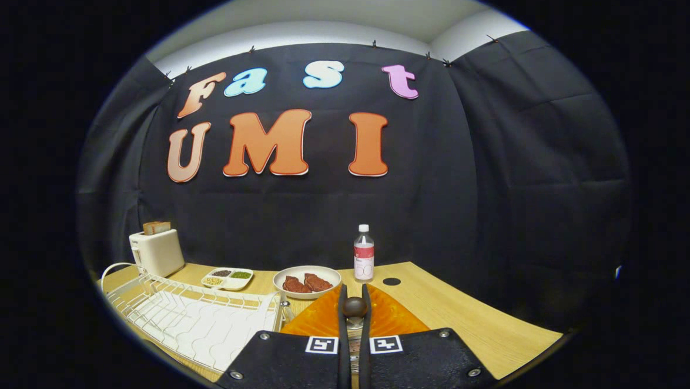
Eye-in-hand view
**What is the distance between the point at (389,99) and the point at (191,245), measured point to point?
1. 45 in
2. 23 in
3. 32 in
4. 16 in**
1.

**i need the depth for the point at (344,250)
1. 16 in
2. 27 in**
2.

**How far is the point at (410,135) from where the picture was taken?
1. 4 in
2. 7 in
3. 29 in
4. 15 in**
3.

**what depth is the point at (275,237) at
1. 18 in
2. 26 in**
2.

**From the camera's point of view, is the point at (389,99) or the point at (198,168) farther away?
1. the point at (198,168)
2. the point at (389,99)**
2.

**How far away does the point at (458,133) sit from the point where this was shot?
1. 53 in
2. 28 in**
2.

